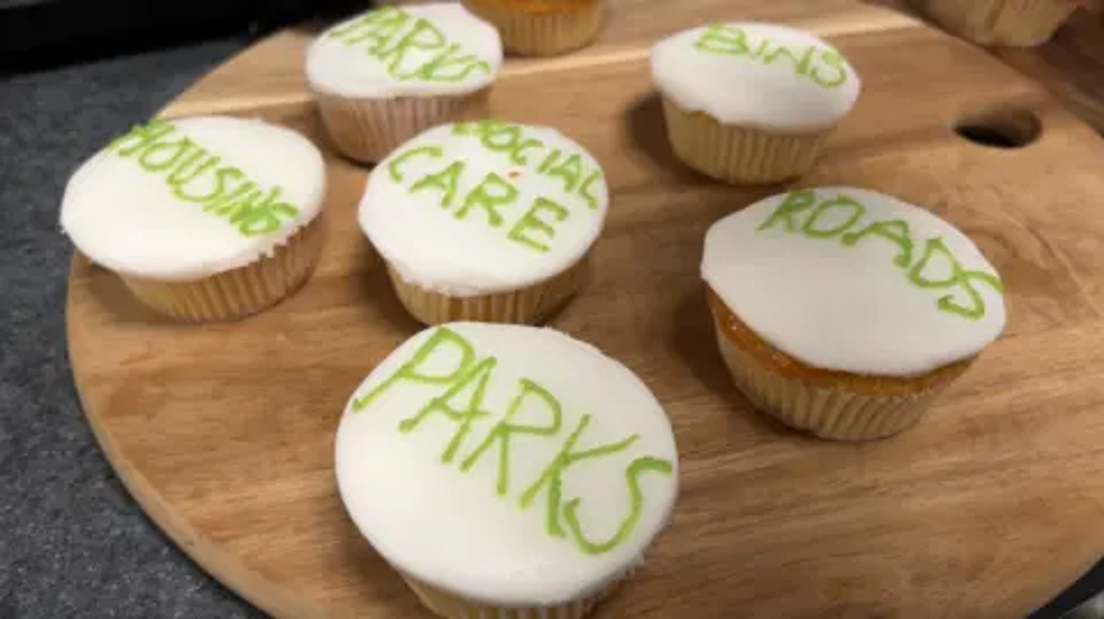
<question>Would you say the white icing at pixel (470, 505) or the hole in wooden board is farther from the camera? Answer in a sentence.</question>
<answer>The hole in wooden board is farther.</answer>
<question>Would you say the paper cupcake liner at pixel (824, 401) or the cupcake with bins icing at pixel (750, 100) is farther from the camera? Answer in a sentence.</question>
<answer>The cupcake with bins icing is farther.</answer>
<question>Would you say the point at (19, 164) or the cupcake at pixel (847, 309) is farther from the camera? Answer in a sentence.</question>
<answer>The point at (19, 164) is farther.</answer>
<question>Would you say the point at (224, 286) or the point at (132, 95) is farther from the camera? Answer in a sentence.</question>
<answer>The point at (132, 95) is farther.</answer>
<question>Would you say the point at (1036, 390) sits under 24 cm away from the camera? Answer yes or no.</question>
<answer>No.</answer>
